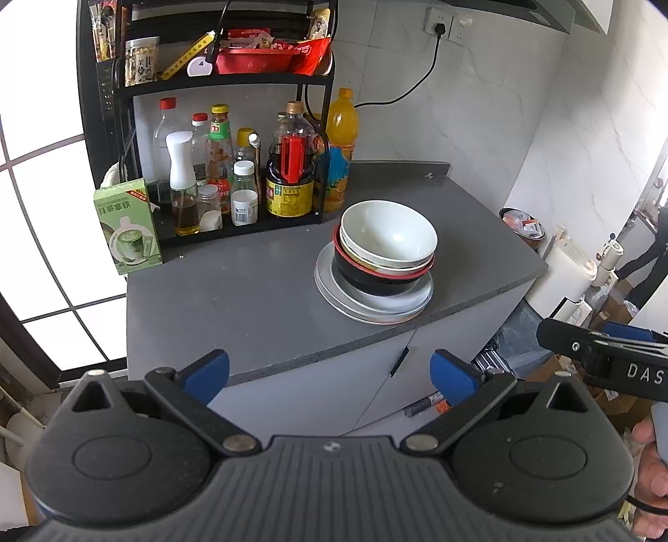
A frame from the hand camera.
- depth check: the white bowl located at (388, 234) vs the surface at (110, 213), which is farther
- That's the white bowl located at (388, 234).
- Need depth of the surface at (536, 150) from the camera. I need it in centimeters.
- Its depth is about 115 centimeters.
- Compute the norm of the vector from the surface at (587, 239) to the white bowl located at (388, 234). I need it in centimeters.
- About 114 centimeters, straight-line.
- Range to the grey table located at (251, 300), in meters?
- 0.51 meters from the camera.
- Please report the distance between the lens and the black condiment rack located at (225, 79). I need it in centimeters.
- Its depth is about 43 centimeters.
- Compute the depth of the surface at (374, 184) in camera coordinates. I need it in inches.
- 35 inches or so.
